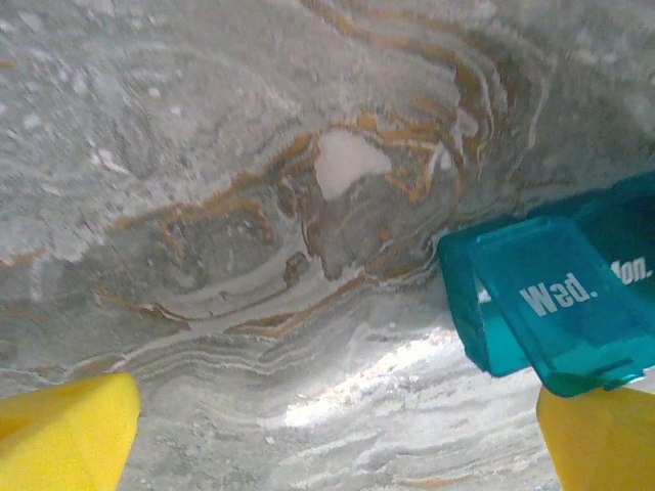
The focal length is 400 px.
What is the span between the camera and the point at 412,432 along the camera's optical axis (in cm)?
13.3

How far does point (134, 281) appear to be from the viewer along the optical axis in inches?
4.45

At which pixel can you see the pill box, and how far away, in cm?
(553, 307), 8.8 cm

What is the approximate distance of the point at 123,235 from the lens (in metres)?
0.110

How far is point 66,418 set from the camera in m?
0.070

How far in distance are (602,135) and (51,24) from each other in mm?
156

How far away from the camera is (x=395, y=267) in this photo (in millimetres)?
122

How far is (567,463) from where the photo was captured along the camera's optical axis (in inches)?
3.24

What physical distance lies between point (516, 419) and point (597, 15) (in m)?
0.130

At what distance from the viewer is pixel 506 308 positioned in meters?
0.091

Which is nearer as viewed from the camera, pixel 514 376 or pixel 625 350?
pixel 625 350

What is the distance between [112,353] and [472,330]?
104 millimetres

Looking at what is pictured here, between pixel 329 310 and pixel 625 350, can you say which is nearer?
pixel 625 350

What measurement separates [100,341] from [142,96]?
0.070 meters

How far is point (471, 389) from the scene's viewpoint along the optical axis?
133 millimetres

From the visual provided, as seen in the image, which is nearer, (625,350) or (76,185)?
(625,350)

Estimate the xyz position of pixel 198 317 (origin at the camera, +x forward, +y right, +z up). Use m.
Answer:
(0.117, -0.039, -0.021)

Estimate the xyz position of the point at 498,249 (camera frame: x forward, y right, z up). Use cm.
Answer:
(10.2, 4.2, -0.1)
